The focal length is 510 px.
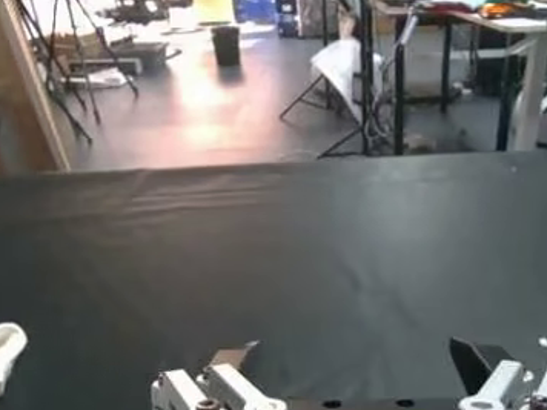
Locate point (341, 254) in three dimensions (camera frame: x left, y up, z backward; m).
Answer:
(-0.059, -0.042, -0.427)

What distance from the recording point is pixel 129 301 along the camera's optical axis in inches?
15.89

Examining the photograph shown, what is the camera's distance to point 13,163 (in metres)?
1.275

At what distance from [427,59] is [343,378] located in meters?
4.091

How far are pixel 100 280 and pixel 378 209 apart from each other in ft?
0.844

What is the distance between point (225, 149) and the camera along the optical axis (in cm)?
307.8

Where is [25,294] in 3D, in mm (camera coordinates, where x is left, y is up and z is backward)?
(197, -72, -430)

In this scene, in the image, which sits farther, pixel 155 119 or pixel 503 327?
pixel 155 119

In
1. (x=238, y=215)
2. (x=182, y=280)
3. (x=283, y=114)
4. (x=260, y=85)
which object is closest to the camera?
(x=182, y=280)

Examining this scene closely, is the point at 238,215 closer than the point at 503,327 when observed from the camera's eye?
No

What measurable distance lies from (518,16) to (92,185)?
4.467 feet

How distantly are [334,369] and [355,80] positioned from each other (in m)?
3.078

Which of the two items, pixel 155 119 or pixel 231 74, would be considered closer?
pixel 155 119

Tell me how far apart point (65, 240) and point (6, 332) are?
0.149 meters

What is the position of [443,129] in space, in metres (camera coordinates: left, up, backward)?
(-1.008, 0.446, -2.938)

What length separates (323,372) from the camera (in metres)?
0.311

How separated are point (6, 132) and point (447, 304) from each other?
3.866 ft

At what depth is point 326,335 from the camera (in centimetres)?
33.9

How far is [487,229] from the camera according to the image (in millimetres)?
435

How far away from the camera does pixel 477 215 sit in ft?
1.508

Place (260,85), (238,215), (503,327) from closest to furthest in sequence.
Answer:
(503,327) < (238,215) < (260,85)

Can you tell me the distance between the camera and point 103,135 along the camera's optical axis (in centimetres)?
353.7

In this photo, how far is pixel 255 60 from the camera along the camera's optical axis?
522.3 centimetres
